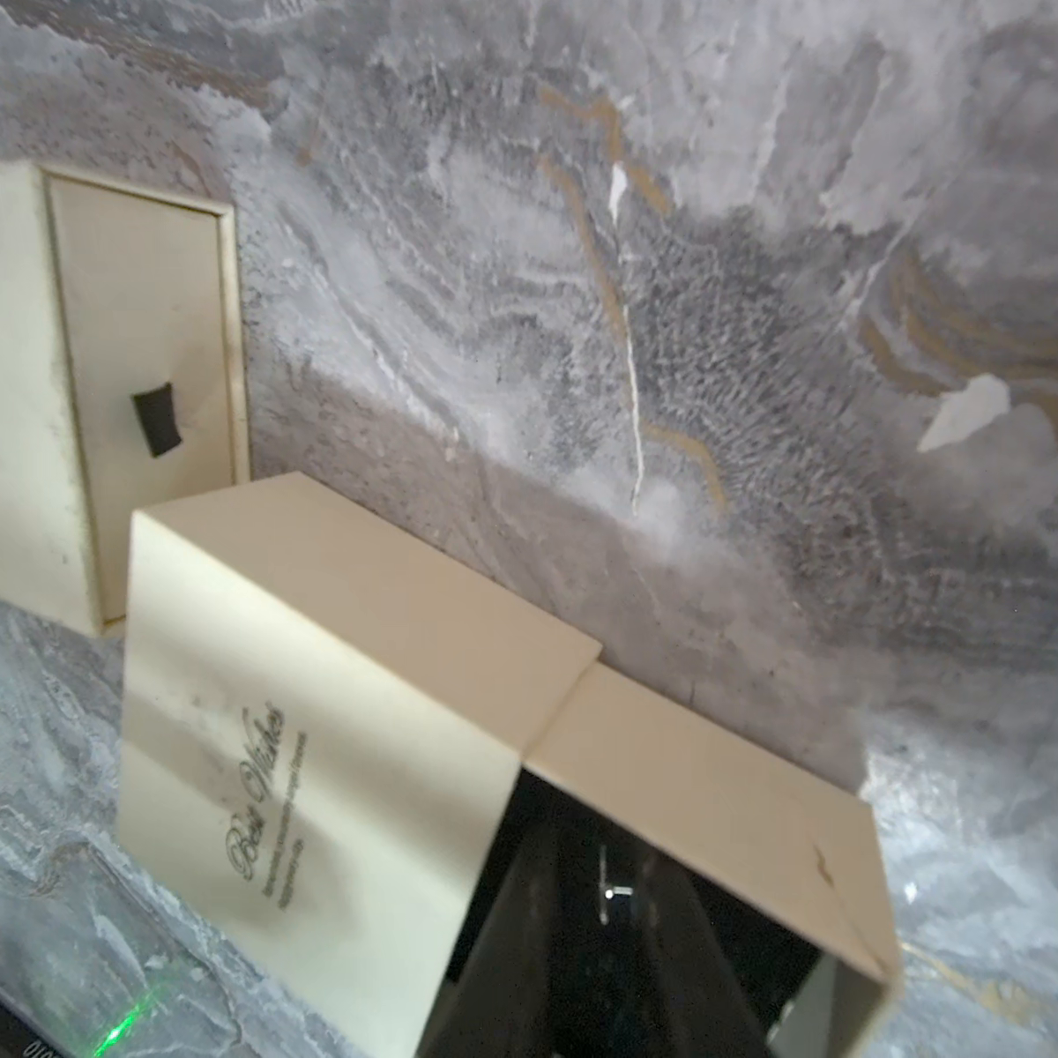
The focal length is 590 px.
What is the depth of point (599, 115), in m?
0.095
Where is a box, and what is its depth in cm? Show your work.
Pixel: (20, 292)
Opposite edges: (10, 162), (32, 611)
Size in pixels = √((32 − 10)² + (611 − 162)²) = 450 px
Real size ≈ 7.7 cm
Depth = focal length × real size ÷ size in pixels = 590 × 7.7 ÷ 450 = 10.1 cm
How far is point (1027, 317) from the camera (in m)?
0.081
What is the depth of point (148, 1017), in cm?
22.2
